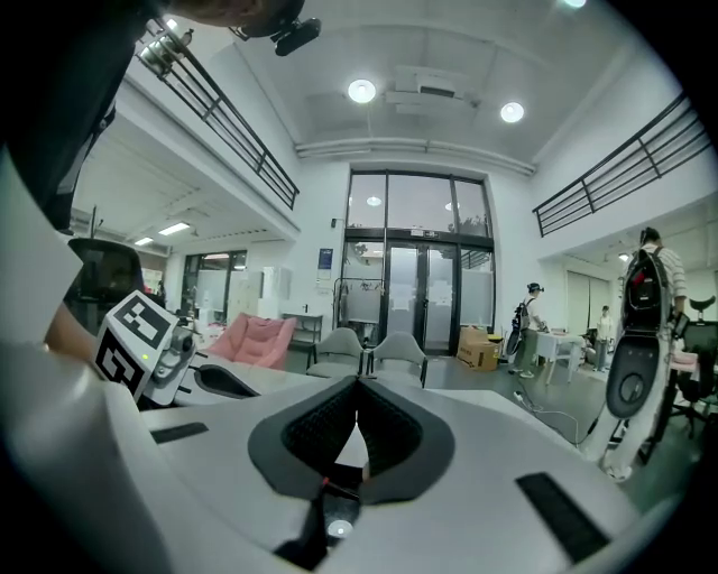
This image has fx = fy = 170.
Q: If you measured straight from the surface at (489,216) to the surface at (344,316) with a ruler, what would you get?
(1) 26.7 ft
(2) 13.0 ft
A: 2
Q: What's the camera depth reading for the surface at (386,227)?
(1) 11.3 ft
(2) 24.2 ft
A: 1
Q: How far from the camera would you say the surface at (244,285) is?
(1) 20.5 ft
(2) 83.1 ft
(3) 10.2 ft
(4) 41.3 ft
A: 3
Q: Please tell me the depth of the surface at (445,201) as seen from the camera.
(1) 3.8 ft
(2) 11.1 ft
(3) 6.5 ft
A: 2
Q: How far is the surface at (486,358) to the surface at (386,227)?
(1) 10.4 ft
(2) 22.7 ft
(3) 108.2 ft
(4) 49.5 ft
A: 1
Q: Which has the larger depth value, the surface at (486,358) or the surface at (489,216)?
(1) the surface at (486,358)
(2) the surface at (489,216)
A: 2
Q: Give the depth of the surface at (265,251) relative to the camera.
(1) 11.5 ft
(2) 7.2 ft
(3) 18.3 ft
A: 1
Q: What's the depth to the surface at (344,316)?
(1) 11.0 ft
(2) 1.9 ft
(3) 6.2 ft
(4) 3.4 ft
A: 1
